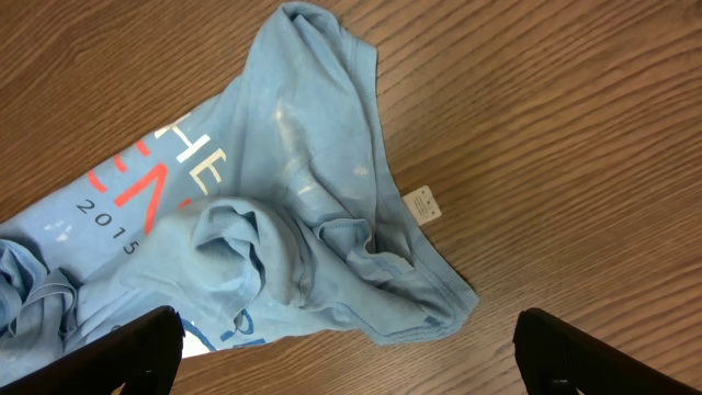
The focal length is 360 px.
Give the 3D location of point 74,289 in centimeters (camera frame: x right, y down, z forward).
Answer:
(-22.7, 7.7, 29.2)

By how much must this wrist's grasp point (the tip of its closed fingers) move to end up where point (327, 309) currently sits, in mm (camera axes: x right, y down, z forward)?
(-15, 52, 176)

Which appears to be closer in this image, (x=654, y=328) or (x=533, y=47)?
(x=533, y=47)

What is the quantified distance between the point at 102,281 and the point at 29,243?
0.078 m

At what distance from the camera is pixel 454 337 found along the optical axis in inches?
11.19

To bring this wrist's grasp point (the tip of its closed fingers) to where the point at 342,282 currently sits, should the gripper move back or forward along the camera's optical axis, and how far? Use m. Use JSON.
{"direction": "forward", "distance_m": 0.159}

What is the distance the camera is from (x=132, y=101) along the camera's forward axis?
0.914ft

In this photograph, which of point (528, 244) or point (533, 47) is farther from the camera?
point (528, 244)

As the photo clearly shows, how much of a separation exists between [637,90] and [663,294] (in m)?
0.151

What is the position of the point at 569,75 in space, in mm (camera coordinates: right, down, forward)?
(154, -84, 244)

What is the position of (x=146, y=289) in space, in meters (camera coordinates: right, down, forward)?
(-0.160, 0.074, 0.280)

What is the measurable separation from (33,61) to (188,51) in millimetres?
131

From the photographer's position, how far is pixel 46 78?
0.283m

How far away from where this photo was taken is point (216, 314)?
0.274 m

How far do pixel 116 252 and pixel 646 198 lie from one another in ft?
1.355

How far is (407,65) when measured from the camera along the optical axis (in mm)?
253

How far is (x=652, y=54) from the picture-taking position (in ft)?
0.774

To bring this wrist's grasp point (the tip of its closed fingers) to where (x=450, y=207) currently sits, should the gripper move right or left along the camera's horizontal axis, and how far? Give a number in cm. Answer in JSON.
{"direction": "right", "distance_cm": 7.7}

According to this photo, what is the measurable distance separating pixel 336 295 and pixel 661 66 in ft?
0.892

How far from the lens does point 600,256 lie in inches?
10.30

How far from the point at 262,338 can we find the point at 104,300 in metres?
0.130

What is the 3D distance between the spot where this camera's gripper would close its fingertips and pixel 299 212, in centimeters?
17.4

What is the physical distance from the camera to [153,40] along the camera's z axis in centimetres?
26.9

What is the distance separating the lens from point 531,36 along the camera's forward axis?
0.242 m

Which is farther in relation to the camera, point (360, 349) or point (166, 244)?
point (360, 349)
